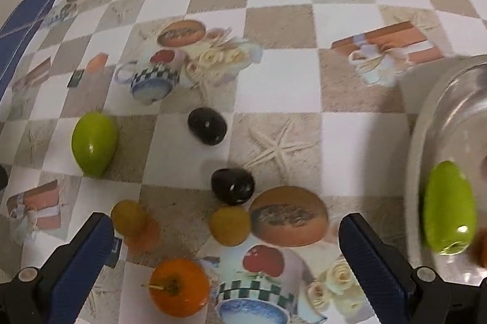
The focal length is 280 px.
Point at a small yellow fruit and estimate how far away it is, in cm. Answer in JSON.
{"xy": [229, 225], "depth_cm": 16.1}
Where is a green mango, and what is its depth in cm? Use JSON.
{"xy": [448, 213], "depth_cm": 11.6}
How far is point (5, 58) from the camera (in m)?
0.41
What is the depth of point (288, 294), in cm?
15.0
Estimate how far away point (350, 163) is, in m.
0.18
